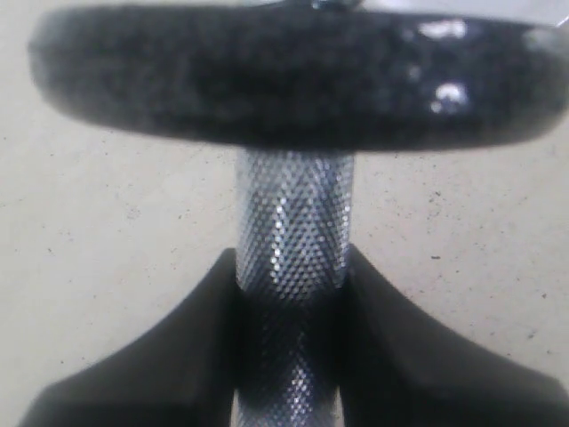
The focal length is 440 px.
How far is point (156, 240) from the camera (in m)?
0.24
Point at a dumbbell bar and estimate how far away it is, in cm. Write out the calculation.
Pixel: (293, 223)
Endpoints: (239, 288), (339, 291)
Size in the image = √((339 − 239)² + (291 − 288)²) = 100 px
True size ≈ 2.4 cm
Depth = focal length × true size ÷ size in the image = 440 × 2.4 ÷ 100 = 10.6 cm
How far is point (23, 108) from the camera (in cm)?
30.4
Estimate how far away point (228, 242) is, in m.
0.22
